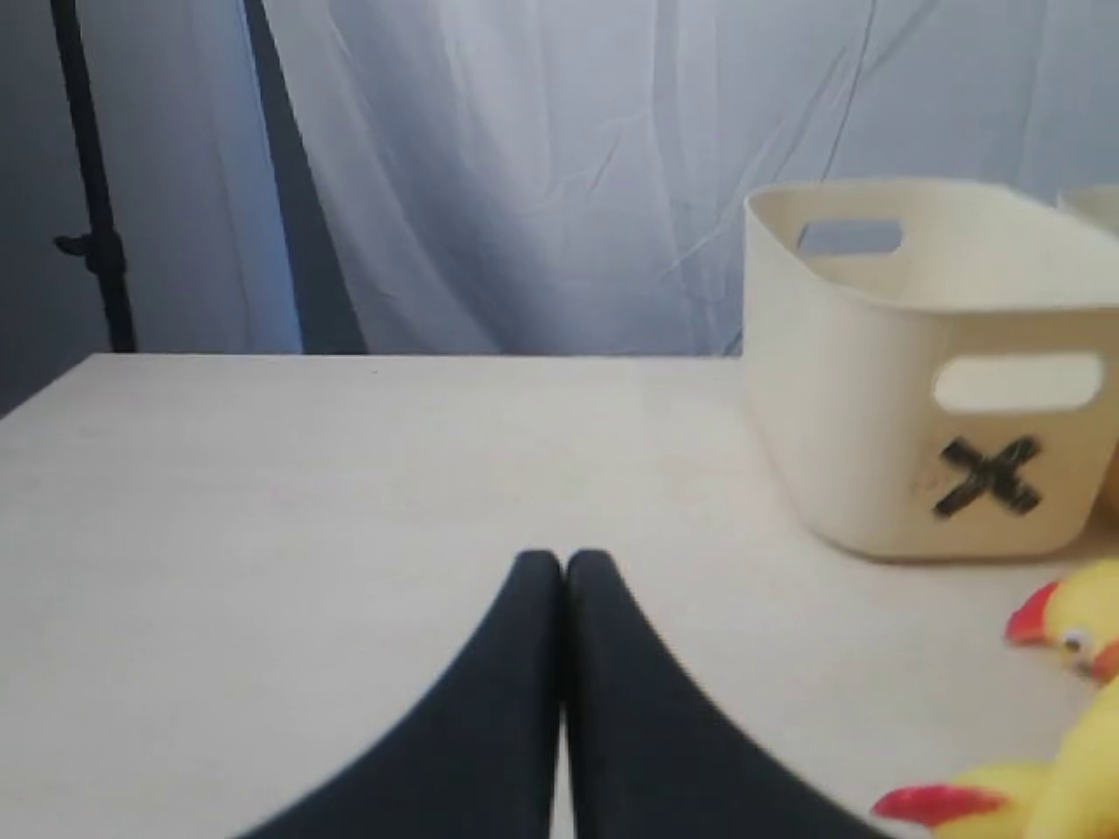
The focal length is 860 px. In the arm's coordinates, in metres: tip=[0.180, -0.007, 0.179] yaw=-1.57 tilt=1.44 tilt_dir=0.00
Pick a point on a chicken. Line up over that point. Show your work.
Chicken: at (988, 803)
Where the gripper would land: below the picture
Error right in the picture ≈ 0.138 m
Error up in the picture ≈ 0.087 m
Picture right, in the arm's axes = (cos(yaw), sin(yaw)) = (cos(-1.57), sin(-1.57)) = (0.001, -1.000)
Picture up, in the arm's axes = (-sin(yaw), cos(yaw)) = (1.000, 0.001)
Move = error right * picture right + error up * picture up = 0.138 * (0.001, -1.000) + 0.087 * (1.000, 0.001) = (0.087, -0.138) m
New position = tip + move = (0.180, -0.007) + (0.087, -0.138) = (0.267, -0.145) m
Length of the move = sqrt(0.087^2 + (-0.138)^2) = 0.163 m
Already lined up (within 0.02 m)? 0.163 >= 0.02, so no
